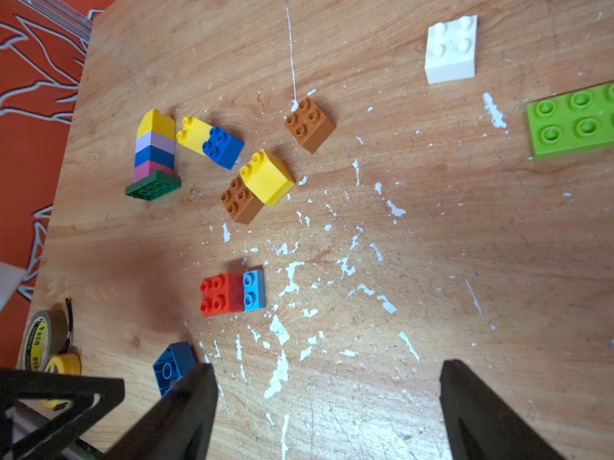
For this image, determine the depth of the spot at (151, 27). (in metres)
roughly 0.487 metres
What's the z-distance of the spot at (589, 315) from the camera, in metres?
roughly 0.139 metres
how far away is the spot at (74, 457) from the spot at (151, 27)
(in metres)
roughly 0.591 metres
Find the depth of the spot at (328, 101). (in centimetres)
roughly 25.6 centimetres
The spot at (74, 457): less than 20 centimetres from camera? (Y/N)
N
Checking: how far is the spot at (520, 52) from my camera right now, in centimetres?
roughly 17.4 centimetres
